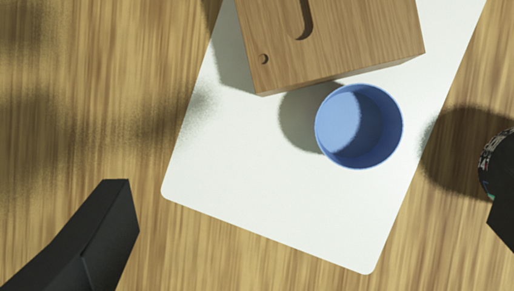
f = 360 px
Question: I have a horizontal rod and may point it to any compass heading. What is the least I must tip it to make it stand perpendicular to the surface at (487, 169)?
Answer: 0 degrees

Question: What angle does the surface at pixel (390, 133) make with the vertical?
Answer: 5 degrees

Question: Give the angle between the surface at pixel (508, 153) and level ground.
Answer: 90 degrees

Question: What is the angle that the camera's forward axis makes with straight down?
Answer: 8 degrees

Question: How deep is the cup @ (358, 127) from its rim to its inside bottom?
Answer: 5 centimetres

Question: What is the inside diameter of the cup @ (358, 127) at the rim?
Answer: 6 centimetres

